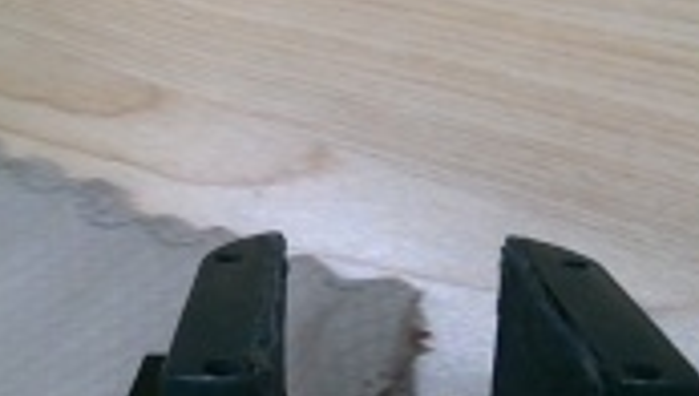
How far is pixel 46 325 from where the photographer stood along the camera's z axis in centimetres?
13.3

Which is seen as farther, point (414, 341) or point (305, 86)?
point (305, 86)

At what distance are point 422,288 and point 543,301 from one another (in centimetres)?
4.5

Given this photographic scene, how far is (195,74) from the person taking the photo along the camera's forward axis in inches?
6.14

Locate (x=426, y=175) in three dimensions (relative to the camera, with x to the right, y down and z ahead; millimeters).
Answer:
(12, -3, 138)

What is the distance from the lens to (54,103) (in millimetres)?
157

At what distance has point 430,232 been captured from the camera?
0.133m

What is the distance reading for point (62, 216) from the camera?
14.4cm

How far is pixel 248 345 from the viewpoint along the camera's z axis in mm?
76

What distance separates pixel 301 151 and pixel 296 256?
0.019 m

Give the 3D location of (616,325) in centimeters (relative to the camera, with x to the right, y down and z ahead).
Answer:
(2.3, 1.1, 7.6)

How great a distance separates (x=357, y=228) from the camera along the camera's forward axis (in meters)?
0.135

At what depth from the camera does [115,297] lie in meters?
0.134

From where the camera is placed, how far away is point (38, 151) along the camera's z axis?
0.498ft

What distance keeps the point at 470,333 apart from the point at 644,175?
0.036m

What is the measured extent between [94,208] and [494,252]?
6.5cm

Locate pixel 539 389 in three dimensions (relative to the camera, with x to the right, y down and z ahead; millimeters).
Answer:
(18, 18, 83)

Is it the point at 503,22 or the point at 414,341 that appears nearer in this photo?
the point at 414,341

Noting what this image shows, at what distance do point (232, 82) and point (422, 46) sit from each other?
3.3 cm
